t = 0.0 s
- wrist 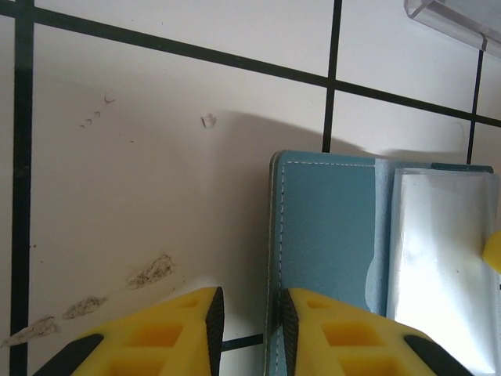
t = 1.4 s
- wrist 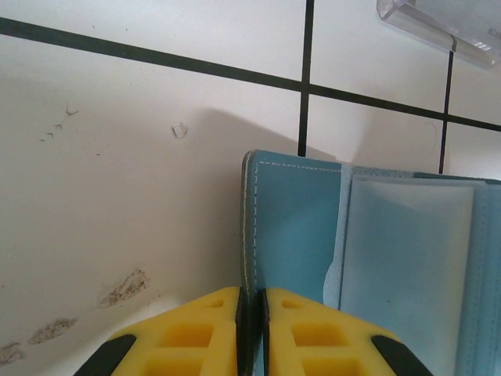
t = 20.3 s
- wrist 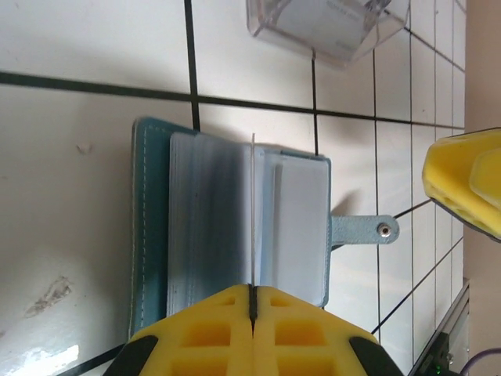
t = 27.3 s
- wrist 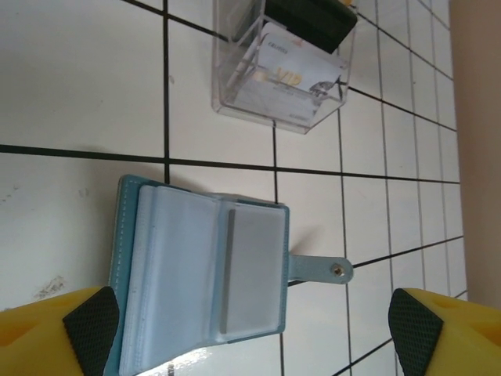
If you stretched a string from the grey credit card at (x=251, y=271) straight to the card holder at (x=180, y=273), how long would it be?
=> 63 millimeters.
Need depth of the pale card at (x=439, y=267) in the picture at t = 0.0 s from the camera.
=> 140 millimeters.
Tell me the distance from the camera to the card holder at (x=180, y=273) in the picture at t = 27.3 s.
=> 181 millimeters.
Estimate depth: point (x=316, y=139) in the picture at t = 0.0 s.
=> 121 millimeters.
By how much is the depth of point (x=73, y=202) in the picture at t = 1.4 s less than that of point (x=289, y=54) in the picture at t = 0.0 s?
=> 27 millimeters.
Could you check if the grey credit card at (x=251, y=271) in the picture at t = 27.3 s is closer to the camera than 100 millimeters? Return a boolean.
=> False
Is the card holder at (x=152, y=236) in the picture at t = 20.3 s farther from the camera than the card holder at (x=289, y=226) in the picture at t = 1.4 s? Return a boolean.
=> True
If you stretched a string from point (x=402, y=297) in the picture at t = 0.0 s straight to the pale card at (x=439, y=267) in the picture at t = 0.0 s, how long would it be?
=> 25 millimeters.
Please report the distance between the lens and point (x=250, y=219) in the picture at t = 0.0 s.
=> 111 millimeters.
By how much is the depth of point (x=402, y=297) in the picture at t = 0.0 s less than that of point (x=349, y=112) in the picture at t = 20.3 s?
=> 113 millimeters.
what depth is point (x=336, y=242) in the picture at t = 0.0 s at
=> 113 millimeters.
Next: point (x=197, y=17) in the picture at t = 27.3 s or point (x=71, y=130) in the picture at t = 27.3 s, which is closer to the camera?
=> Point (x=71, y=130) in the picture at t = 27.3 s.
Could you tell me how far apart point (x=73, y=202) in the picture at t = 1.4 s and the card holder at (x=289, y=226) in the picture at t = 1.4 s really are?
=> 64 millimeters.
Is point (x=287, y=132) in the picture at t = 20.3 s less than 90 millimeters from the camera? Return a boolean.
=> False
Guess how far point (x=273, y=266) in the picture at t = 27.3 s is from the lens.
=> 242 millimeters.
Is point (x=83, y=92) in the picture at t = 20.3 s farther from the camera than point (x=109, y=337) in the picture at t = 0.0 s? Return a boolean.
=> True
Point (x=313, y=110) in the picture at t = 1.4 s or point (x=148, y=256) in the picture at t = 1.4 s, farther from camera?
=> Point (x=313, y=110) in the picture at t = 1.4 s.
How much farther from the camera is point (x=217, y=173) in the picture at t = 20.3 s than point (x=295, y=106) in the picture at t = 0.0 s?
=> 22 millimeters.
